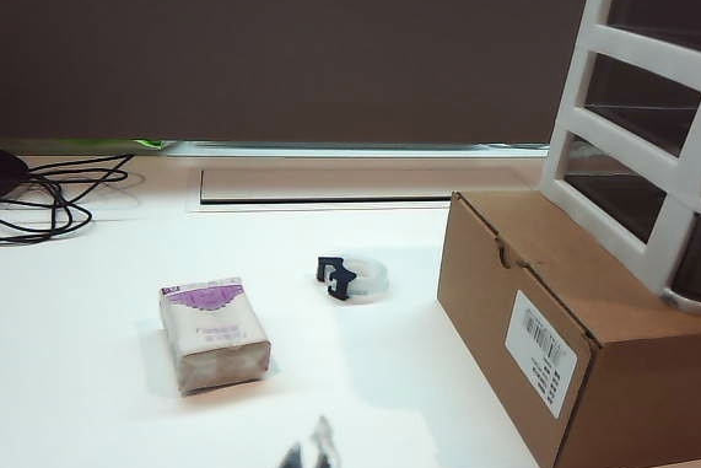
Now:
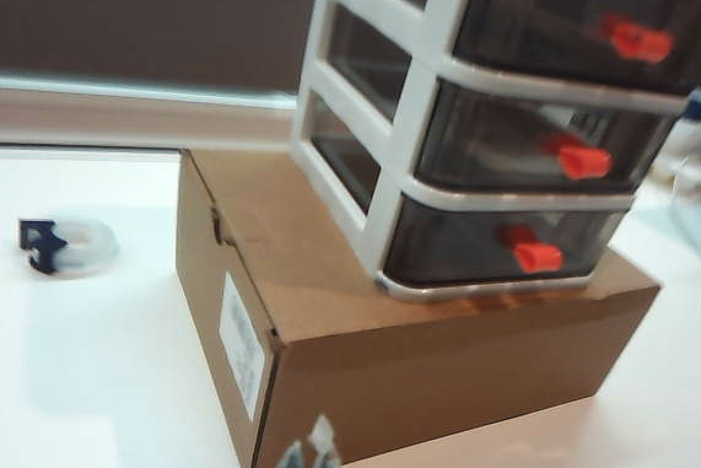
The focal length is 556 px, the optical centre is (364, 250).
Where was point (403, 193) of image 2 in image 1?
[696, 213]
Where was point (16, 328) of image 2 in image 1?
[331, 340]
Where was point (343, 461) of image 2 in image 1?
[631, 467]
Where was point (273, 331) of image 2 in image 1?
[587, 334]
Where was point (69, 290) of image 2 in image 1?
[360, 313]
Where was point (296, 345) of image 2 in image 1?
[611, 346]
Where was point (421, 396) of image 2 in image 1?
out of view
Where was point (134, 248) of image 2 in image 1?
[399, 280]
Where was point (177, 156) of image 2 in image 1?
[411, 204]
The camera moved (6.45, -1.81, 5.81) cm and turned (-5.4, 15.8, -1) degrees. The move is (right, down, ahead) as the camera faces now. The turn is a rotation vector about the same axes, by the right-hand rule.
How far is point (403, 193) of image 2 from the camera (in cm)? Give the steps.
Match in image 1: (696, 213)
Lens distortion: small
With the camera's turn undone = (696, 213) rotated by (5.4, -15.8, 1) degrees = (516, 171)
Parallax in x = 516 - 403 = 113 px
Pixels from centre = 516 - 364 = 152 px
Depth = (focal length * move right - pixels from centre * move ahead) / parallax = (556 * 6.45 - 152 * 5.81) / 113 = (3586.2 - 883.12) / 113 = 2703.08 / 113 = 23.9 cm
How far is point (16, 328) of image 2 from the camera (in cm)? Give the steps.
Match in image 1: (331, 340)
Lens distortion: small
With the camera's turn undone = (331, 340) rotated by (5.4, -15.8, 1) degrees = (170, 288)
Parallax in x = 170 - 16 = 154 px
Pixels from centre = 170 - 364 = -194 px
Depth = (focal length * move right - pixels from centre * move ahead) / parallax = (556 * 6.45 - (-194) * 5.81) / 154 = (3586.2 - (-1127.14)) / 154 = 4713.34 / 154 = 30.6 cm
